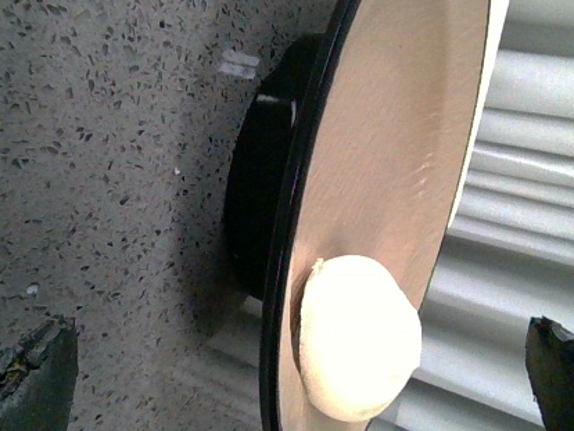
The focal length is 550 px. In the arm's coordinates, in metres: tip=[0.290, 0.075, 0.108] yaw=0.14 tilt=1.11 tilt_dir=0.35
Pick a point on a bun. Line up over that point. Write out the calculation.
Bun: at (359, 336)
Going straight down, the gripper lands at: (51, 267)
Error right in the picture ≈ 0.071 m
Error up in the picture ≈ -0.041 m
Picture right, in the arm's axes = (cos(yaw), sin(yaw)) = (cos(0.14), sin(0.14)) = (0.990, 0.140)
Picture up, in the arm's axes = (-sin(yaw), cos(yaw)) = (-0.140, 0.990)
Move = error right · picture right + error up · picture up = 0.071 · (0.990, 0.140) + (-0.041) · (-0.140, 0.990) = (0.076, -0.031) m
Target = tip + move = (0.290, 0.075) + (0.076, -0.031) = (0.366, 0.044) m
Distance to move = √(0.076² + (-0.031)²) = 0.082 m
Lined up before the move (within 0.02 m)? 0.082 ≥ 0.02, so no
